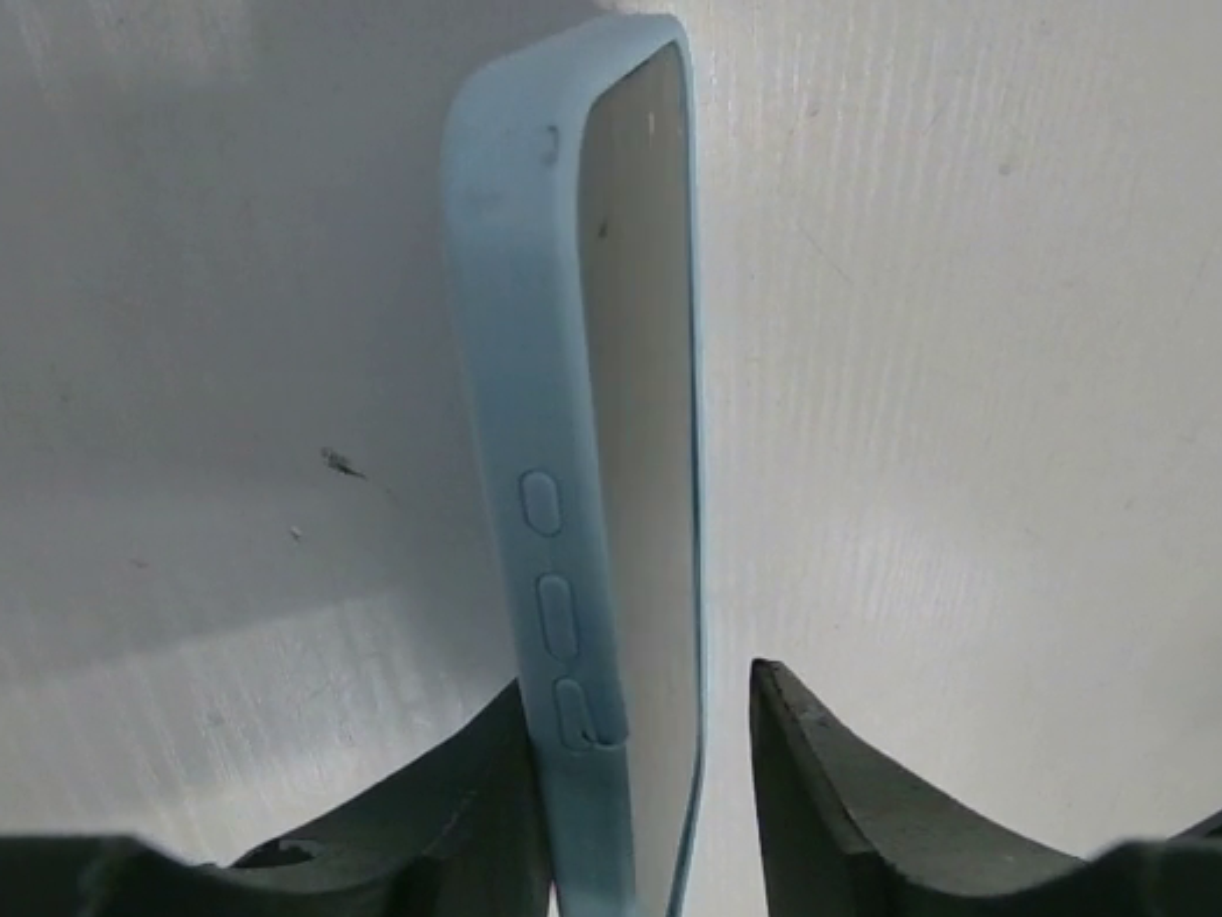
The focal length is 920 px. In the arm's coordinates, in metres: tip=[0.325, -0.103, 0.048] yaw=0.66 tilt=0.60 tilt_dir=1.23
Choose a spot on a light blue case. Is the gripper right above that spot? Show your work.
Light blue case: at (510, 152)
Where the gripper would land: (658, 678)
Error right in the image ≈ -0.028 m
Error up in the image ≈ 0.085 m
Image right, in the arm's axes = (cos(yaw), sin(yaw)) = (cos(0.66), sin(0.66)) = (0.790, 0.613)
Image up, in the arm's axes = (-sin(yaw), cos(yaw)) = (-0.613, 0.790)
Move = error right × image right + error up × image up = -0.028 × (0.790, 0.613) + 0.085 × (-0.613, 0.790) = (-0.074, 0.050) m
Goal = tip + move = (0.325, -0.103) + (-0.074, 0.050) = (0.251, -0.053) m
Length of the move = √((-0.074)² + 0.050²) = 0.089 m
Lined up (within 0.02 m)? 0.089 ≥ 0.02, so no
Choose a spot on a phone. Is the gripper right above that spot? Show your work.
Phone: at (566, 152)
Where the gripper would land: (658, 678)
Error right in the image ≈ -0.024 m
Error up in the image ≈ 0.085 m
Image right, in the arm's axes = (cos(yaw), sin(yaw)) = (cos(0.66), sin(0.66)) = (0.790, 0.613)
Image up, in the arm's axes = (-sin(yaw), cos(yaw)) = (-0.613, 0.790)
Move = error right × image right + error up × image up = -0.024 × (0.790, 0.613) + 0.085 × (-0.613, 0.790) = (-0.071, 0.052) m
Goal = tip + move = (0.325, -0.103) + (-0.071, 0.052) = (0.254, -0.051) m
Length of the move = √((-0.071)² + 0.052²) = 0.088 m
Lined up (within 0.02 m)? 0.088 ≥ 0.02, so no
